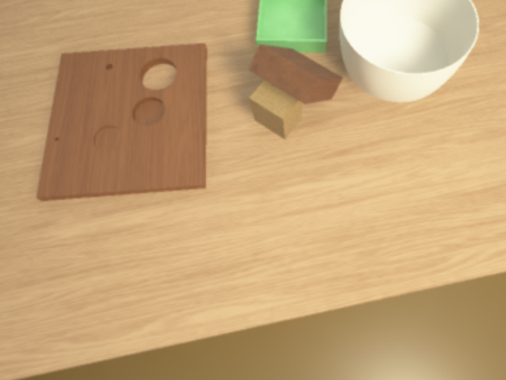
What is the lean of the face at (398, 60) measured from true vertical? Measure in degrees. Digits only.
90
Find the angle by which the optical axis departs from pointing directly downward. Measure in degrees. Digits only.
20
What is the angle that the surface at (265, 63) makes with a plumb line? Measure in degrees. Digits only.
50
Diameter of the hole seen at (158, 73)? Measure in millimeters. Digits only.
48
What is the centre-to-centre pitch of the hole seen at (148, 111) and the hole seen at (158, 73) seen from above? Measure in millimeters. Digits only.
55
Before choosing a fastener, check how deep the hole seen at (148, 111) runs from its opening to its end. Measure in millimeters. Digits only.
8
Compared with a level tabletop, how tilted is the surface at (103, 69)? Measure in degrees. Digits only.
4
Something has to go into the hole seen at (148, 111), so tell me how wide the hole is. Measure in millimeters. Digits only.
40
